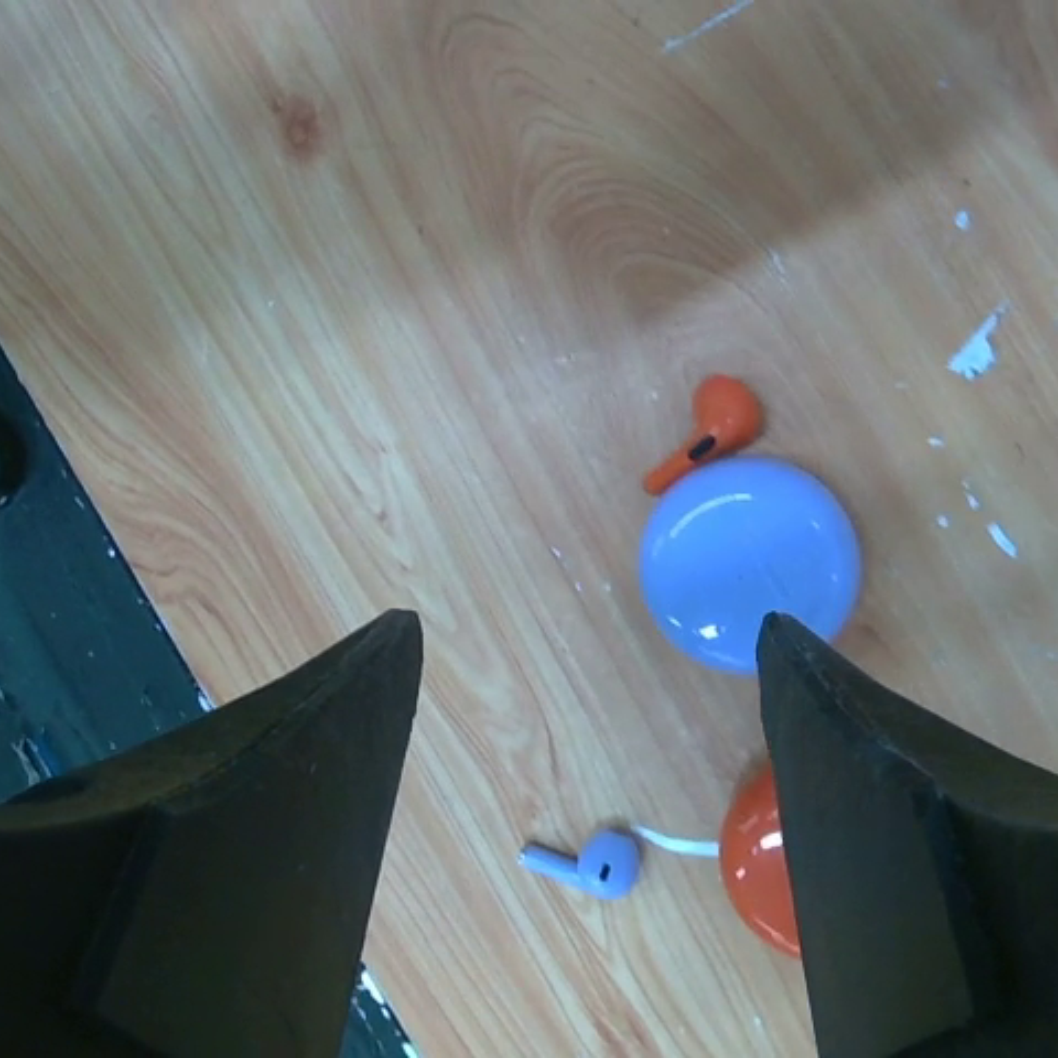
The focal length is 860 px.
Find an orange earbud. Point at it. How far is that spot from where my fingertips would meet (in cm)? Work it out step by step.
Where the fingertips would meet: pixel (586, 636), depth ~ 14.9 cm
Orange earbud: pixel (726, 406), depth ~ 19.2 cm
Ahead = object depth - fingertip depth = 19.2 - 14.9 = 4.3 cm
Right of the fingertips ~ 2.9 cm
Down from the fingertips ~ -4.6 cm
Straight-line distance = sqrt(ahead**2 + right**2 + down**2) = sqrt(4.3**2 + 2.9**2 + (-4.6)**2) = 6.9 cm
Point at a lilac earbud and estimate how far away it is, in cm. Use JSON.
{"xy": [602, 869], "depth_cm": 21.7}
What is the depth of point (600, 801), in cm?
22.5
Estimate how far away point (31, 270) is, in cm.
24.2
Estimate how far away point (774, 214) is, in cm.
19.2
